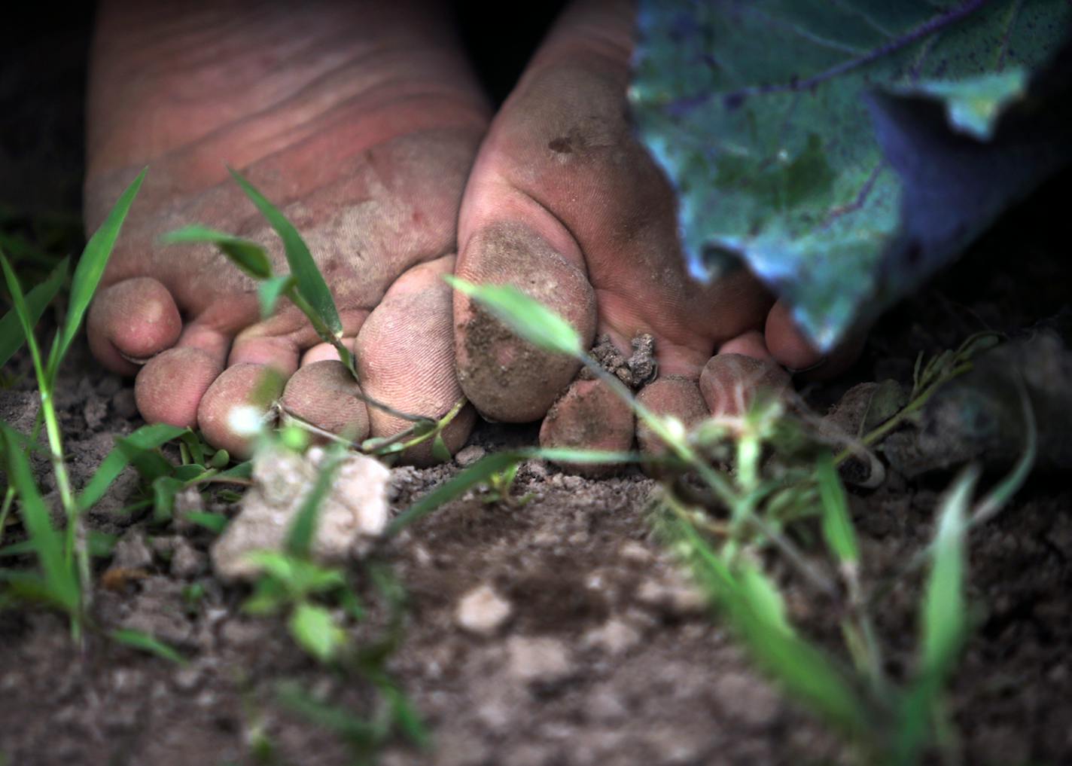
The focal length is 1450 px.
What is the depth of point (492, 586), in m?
0.224
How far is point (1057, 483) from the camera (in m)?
0.246
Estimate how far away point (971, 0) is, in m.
0.268
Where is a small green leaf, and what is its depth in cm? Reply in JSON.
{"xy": [91, 273], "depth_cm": 25.6}
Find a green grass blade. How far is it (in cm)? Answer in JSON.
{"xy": [775, 639], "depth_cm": 18.8}
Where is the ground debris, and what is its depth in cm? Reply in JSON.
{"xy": [287, 498], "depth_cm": 23.1}
